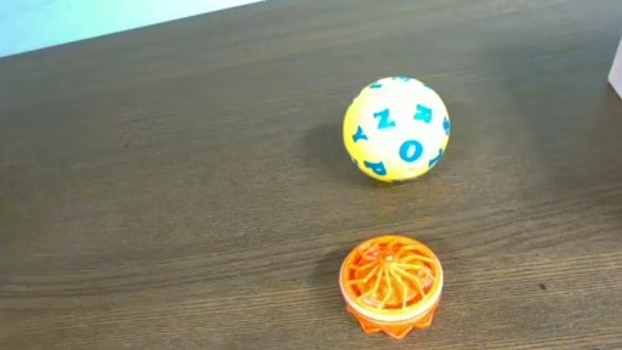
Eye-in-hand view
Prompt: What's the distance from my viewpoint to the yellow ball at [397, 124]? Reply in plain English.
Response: Estimated at 266 millimeters.

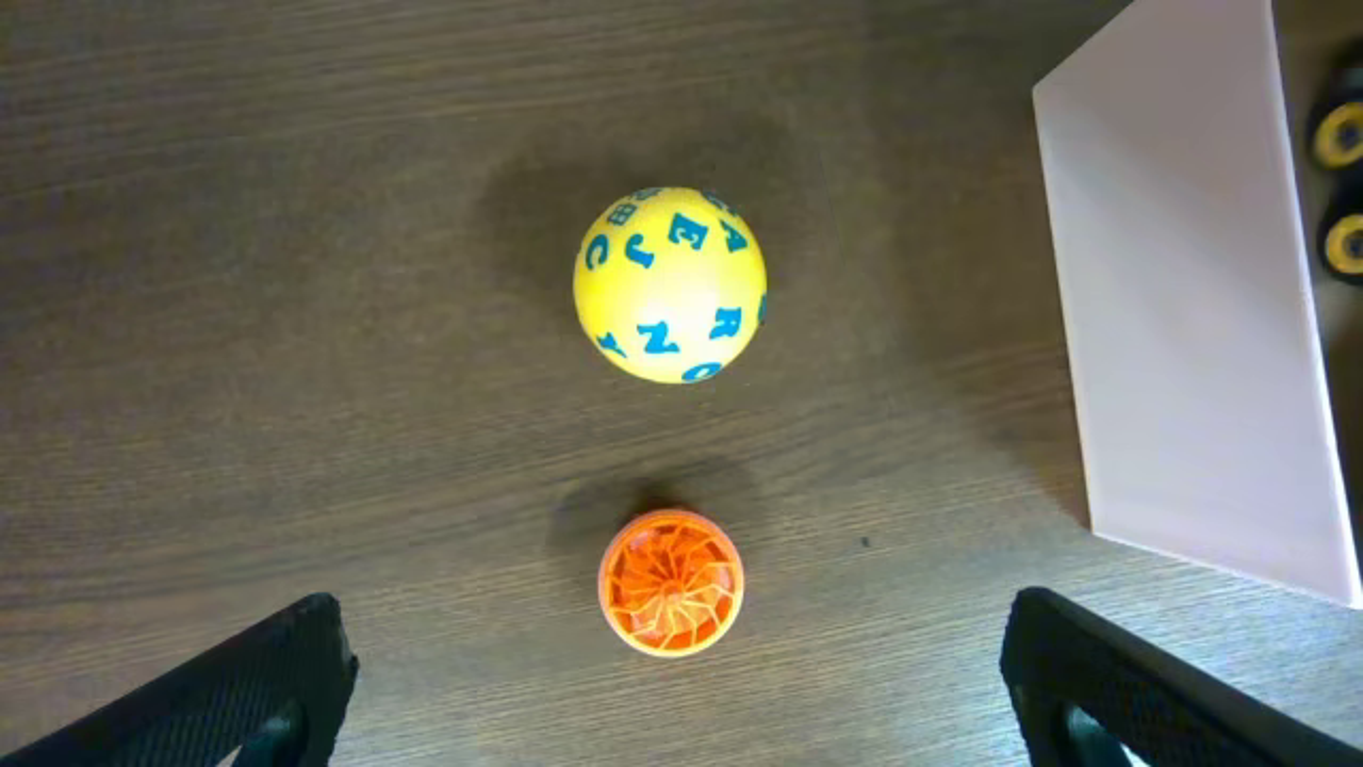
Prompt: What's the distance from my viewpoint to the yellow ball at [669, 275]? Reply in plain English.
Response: Estimated at 211 millimeters.

